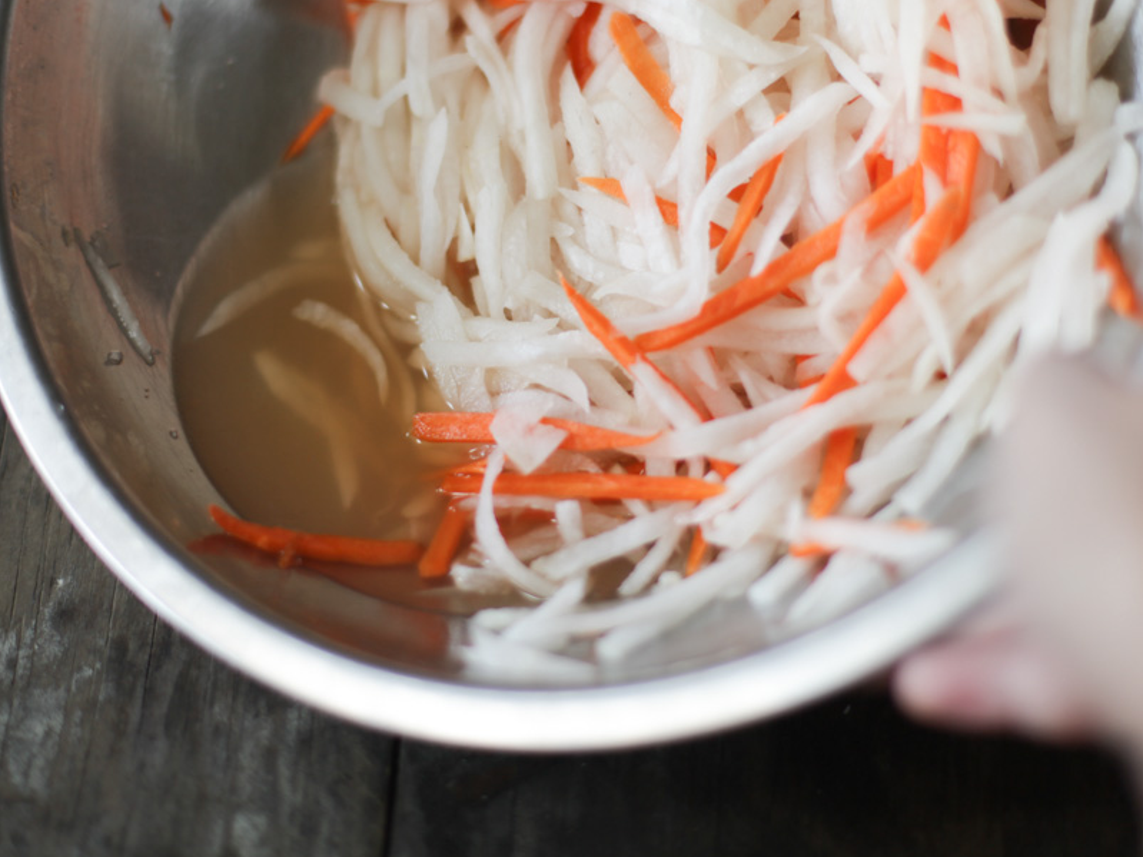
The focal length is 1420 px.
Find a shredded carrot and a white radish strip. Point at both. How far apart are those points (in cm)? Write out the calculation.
Shredded carrot: pixel (784, 266), depth ≈ 28.8 cm
White radish strip: pixel (880, 540), depth ≈ 25.5 cm
Gap across the image ≈ 5.1 cm
Depth gap = 28.8 − 25.5 = 3.3 cm
Distance = √(gap across the image² + depth gap²) = √(5.1² + 3.3²) = 6.1 cm
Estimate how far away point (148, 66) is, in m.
0.334
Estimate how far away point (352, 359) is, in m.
0.330
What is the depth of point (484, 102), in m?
0.334
